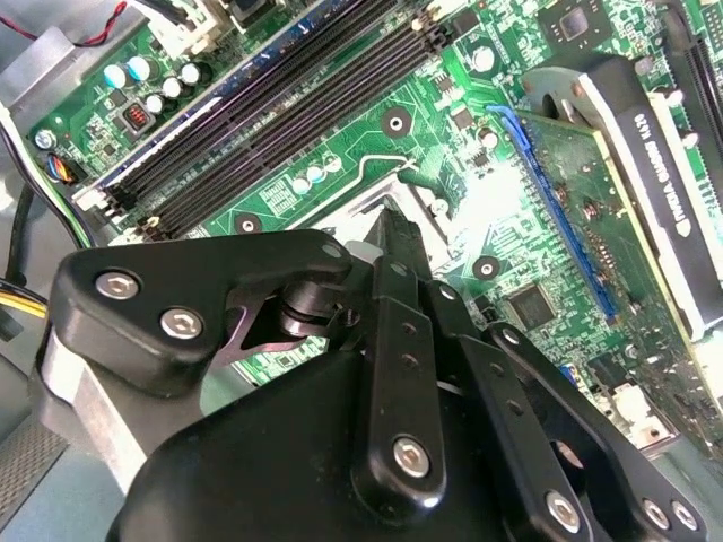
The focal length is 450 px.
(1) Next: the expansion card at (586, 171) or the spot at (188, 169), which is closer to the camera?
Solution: expansion card at (586, 171)
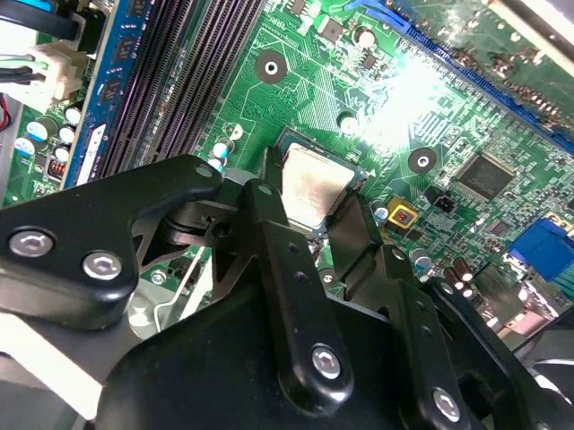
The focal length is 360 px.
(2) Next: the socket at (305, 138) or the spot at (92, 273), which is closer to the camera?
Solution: spot at (92, 273)
